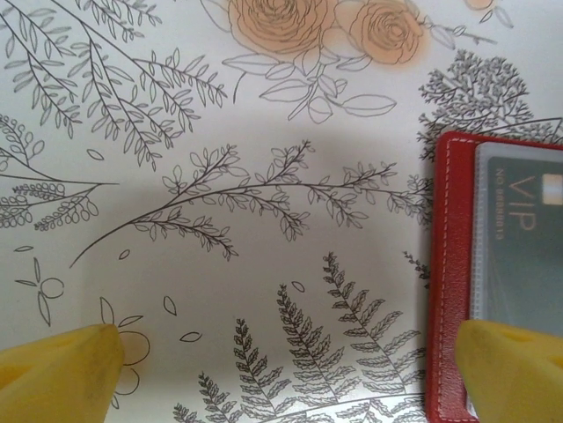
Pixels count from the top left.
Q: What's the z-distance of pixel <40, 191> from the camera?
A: 108 mm
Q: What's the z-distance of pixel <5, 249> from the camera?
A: 106 mm
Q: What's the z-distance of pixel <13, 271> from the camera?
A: 106 mm
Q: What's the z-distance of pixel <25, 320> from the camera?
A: 105 mm
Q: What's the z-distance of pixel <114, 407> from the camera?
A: 107 mm
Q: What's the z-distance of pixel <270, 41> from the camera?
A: 122 mm
